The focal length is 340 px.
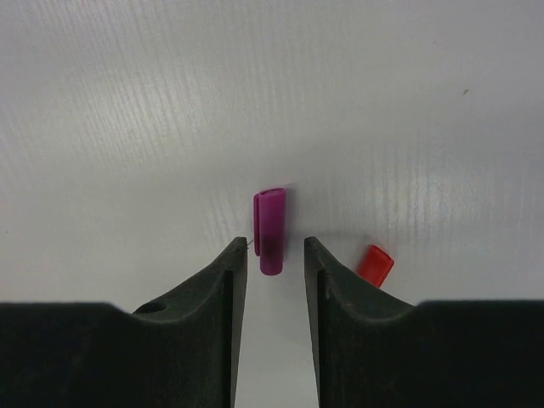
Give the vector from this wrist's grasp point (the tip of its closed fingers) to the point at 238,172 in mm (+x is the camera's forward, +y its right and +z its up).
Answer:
(-2, -16, 32)

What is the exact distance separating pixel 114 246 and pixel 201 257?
46 mm

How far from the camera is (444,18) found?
0.118 m

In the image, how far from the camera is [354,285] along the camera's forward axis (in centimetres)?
9.0

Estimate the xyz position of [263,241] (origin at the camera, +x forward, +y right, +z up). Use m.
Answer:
(0.152, -0.007, -0.015)

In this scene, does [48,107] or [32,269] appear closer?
[48,107]

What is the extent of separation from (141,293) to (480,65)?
0.188 metres

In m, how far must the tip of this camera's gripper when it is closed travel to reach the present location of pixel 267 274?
0.025

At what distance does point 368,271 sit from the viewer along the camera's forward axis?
0.505 ft

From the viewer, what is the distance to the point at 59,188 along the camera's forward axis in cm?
16.0

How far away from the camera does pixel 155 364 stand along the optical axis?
1.88 inches

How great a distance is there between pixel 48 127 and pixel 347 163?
0.438 ft

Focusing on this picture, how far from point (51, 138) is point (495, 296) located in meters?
0.222

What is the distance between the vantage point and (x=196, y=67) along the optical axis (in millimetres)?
132

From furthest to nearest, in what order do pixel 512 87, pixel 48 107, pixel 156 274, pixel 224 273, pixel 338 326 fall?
pixel 156 274
pixel 48 107
pixel 512 87
pixel 224 273
pixel 338 326

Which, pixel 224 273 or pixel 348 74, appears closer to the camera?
pixel 224 273

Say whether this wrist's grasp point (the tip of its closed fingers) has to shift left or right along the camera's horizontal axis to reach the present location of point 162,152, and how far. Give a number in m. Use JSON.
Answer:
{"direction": "left", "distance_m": 0.050}

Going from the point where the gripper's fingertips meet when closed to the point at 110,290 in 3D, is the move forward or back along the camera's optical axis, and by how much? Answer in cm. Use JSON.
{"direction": "forward", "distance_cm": 3.2}

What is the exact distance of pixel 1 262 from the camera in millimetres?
181

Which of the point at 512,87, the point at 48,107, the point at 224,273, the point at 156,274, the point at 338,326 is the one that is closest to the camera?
the point at 338,326

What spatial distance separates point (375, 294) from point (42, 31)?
15.9cm

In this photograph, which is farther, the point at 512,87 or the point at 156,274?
the point at 156,274

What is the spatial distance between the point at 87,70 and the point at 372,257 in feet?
0.481

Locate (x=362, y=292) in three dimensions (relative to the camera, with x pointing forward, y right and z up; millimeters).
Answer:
(84, 21, -21)

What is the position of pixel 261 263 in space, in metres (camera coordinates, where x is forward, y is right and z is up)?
(0.158, -0.008, -0.026)

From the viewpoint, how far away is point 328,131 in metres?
0.137

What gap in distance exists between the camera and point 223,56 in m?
0.130
